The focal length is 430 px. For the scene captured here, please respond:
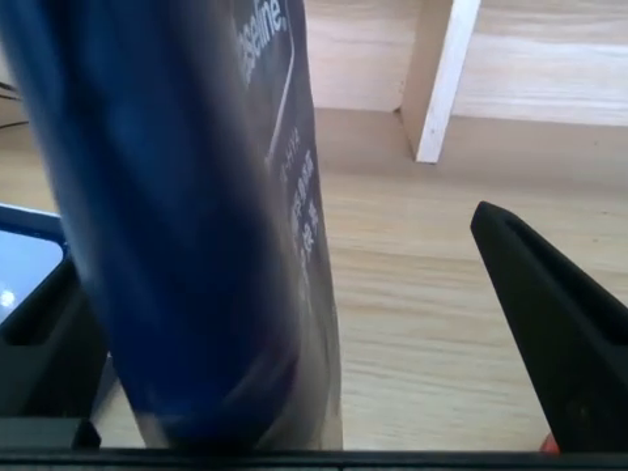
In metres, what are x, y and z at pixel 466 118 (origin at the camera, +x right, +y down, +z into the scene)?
(0.146, -0.113, 0.427)

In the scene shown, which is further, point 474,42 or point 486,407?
point 474,42

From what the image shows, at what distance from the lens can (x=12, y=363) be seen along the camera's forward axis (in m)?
0.067

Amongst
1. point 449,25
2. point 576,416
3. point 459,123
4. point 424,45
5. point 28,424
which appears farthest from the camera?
point 459,123

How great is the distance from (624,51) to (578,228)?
181 millimetres

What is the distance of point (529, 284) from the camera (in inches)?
3.88

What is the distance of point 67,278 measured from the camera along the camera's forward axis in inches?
3.40

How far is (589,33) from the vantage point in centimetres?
37.0

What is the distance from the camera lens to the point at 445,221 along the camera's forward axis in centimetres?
30.8

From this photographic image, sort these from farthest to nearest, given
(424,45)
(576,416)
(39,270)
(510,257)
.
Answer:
(424,45) → (39,270) → (510,257) → (576,416)

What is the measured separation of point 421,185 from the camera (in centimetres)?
34.3

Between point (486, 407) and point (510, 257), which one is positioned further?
point (486, 407)

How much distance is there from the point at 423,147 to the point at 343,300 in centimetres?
17.4

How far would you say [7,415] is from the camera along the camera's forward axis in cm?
5.9

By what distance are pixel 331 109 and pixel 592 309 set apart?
1.292 ft

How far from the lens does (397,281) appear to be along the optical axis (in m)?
0.260

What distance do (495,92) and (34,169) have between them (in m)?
0.417

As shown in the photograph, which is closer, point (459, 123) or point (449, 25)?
point (449, 25)

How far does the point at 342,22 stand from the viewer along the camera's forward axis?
0.396 metres

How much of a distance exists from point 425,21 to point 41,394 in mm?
380

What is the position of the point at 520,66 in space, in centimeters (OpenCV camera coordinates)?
(18.0, -14.9, 39.1)

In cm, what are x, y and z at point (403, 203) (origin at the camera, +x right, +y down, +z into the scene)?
(6.5, -2.4, 32.3)

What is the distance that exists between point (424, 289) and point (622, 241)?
149 millimetres
